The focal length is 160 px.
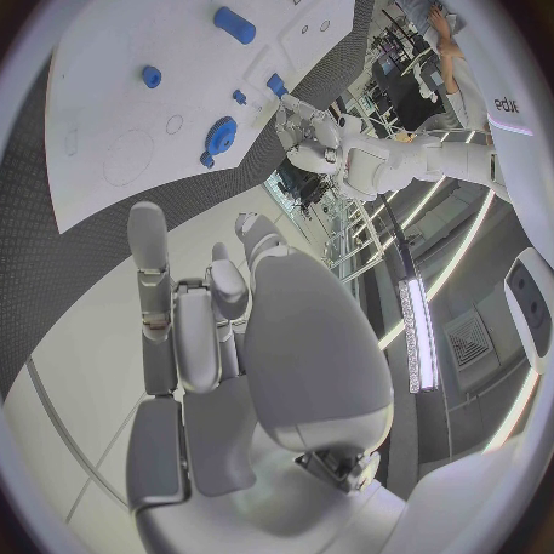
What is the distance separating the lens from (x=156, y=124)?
0.116 metres

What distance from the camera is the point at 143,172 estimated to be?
0.150 meters

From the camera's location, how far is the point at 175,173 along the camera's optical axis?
0.684 ft

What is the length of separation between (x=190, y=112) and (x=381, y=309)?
2670 mm

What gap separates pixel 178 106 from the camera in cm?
12.2

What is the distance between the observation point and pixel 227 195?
1.616 ft

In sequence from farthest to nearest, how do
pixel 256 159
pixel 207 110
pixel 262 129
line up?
1. pixel 256 159
2. pixel 262 129
3. pixel 207 110

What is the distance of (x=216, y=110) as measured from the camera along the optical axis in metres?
0.175

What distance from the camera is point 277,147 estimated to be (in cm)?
49.5

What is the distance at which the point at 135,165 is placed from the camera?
0.425 feet

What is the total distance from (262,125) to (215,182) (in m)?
0.157

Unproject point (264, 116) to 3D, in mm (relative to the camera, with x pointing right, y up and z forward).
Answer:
(-22, 271, 281)

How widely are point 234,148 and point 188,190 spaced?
122 millimetres

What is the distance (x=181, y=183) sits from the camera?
0.800 ft

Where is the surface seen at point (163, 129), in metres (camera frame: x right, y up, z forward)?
(-0.128, 0.137, 0.128)

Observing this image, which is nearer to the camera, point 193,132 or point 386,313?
point 193,132

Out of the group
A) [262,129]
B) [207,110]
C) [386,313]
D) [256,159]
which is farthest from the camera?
[386,313]

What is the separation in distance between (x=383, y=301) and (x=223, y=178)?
2620 millimetres

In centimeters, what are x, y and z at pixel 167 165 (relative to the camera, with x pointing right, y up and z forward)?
(-15.5, 12.9, 18.0)

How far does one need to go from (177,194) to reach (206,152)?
3.45 inches
